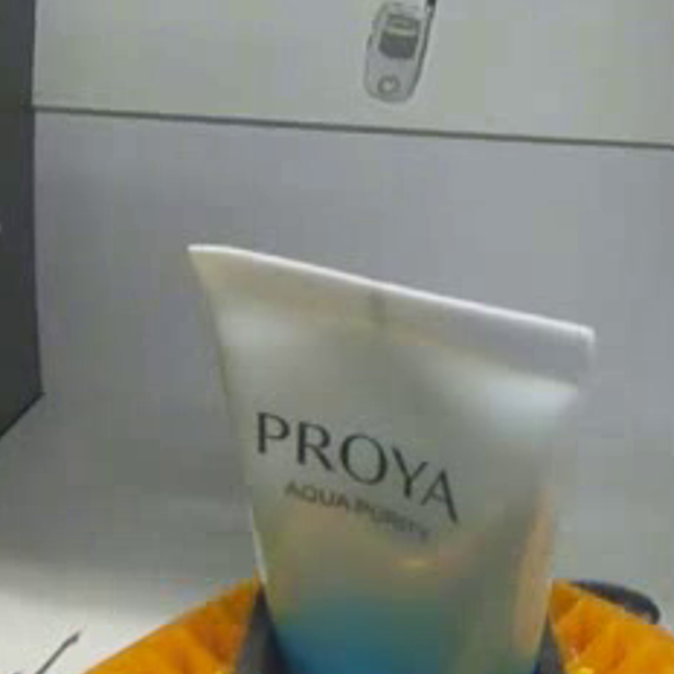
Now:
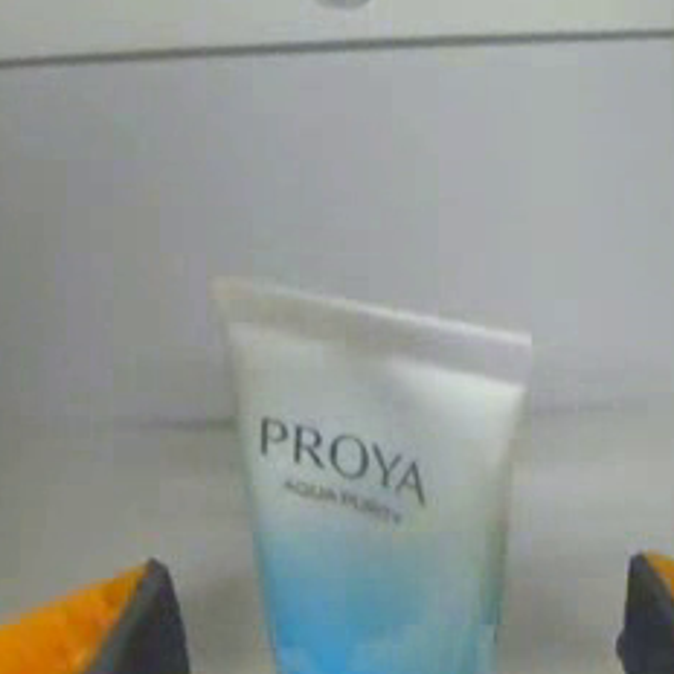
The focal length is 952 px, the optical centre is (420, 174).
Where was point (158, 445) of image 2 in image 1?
[189, 433]
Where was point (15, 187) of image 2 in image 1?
[111, 215]
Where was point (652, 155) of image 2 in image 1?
[619, 237]
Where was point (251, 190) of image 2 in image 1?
[300, 236]
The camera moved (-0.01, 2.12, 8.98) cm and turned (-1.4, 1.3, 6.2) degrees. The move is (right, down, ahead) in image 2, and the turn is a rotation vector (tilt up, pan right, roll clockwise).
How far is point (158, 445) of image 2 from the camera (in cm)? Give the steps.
Match in image 1: (189, 433)
Lens distortion: too large to triangulate
Estimated depth ~ 33.1 cm
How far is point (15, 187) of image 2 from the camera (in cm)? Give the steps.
Match in image 1: (111, 215)
Lens distortion: too large to triangulate
Estimated depth ~ 32.5 cm
